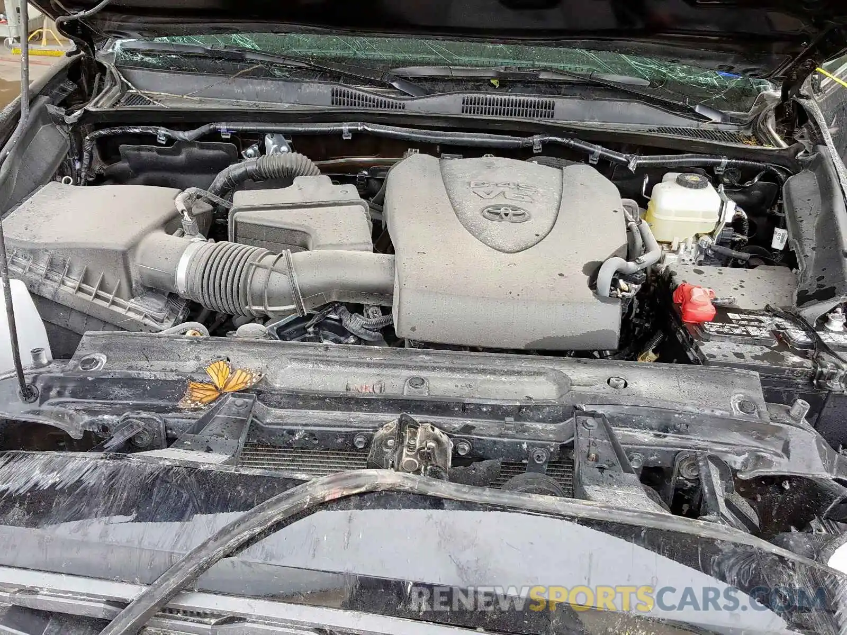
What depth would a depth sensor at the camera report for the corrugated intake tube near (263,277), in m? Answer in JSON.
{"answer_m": 1.24}

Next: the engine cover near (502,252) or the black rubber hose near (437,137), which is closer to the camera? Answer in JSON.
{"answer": "engine cover"}

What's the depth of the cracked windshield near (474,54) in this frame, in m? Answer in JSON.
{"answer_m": 1.66}

